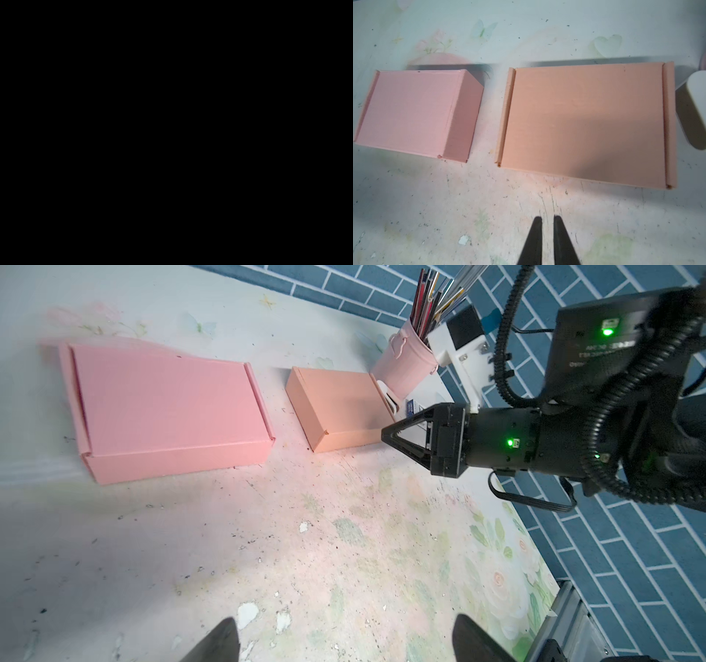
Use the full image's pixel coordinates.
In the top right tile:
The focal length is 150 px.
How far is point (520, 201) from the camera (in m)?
0.178
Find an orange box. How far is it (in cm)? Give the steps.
Pixel: (586, 124)
Endpoints: (500, 127), (675, 125)
Apparent span = √((675 - 500)² + (127 - 125)²) = 175 px
True span ≈ 15.5 cm
Distance = focal length × true span / apparent span = 150 × 15.5 / 175 = 13.3 cm
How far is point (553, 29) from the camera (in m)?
0.216
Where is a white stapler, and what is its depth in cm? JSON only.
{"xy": [705, 109], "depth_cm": 13.1}
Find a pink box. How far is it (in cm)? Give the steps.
Pixel: (414, 112)
Endpoints: (411, 153), (425, 70)
Apparent span = √((425 - 411)² + (153 - 70)²) = 84 px
True span ≈ 10.2 cm
Distance = focal length × true span / apparent span = 150 × 10.2 / 84 = 18.2 cm
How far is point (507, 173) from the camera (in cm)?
18.8
